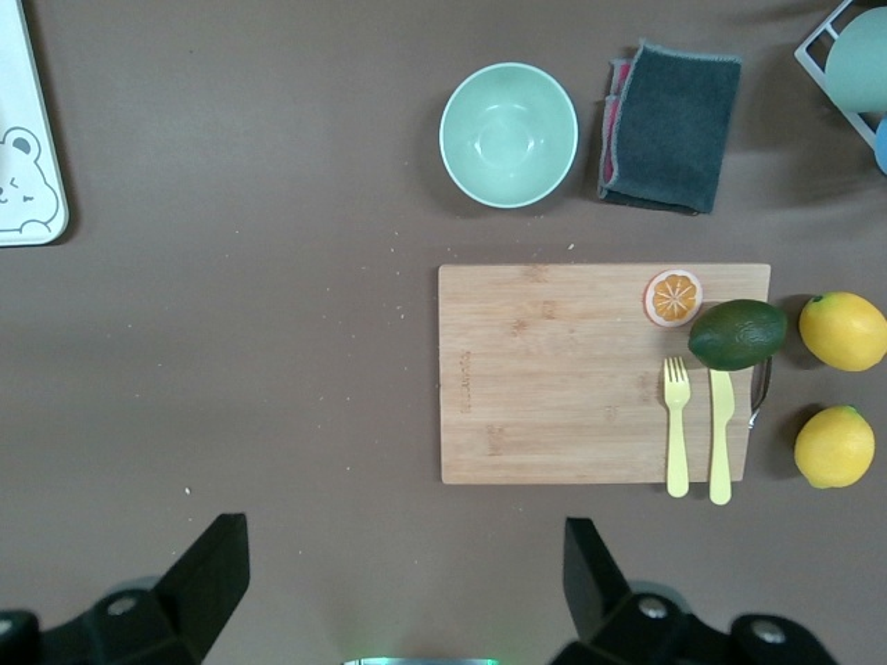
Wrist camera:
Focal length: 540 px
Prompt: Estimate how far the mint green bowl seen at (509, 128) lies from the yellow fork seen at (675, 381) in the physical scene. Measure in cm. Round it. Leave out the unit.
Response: 30

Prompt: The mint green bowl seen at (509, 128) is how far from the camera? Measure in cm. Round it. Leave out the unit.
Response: 50

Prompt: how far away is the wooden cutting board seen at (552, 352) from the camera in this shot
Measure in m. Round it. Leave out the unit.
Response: 0.55

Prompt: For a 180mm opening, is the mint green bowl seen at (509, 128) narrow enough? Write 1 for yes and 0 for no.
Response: 1

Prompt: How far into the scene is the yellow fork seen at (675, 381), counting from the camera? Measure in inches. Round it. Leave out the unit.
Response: 21

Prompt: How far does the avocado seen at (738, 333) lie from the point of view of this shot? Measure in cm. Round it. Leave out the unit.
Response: 48

